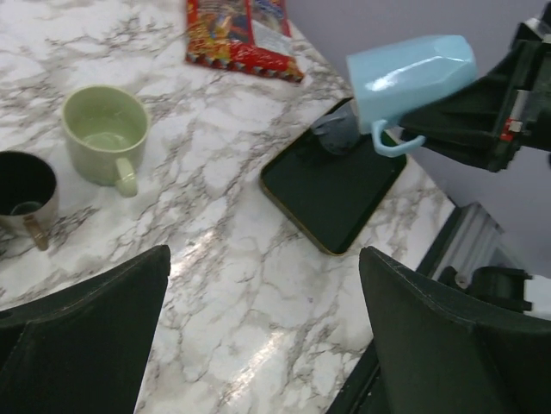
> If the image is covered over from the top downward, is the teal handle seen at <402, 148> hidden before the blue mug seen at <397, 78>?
no
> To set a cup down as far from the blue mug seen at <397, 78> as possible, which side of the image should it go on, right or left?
left
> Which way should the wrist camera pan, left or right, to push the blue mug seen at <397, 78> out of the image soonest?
left
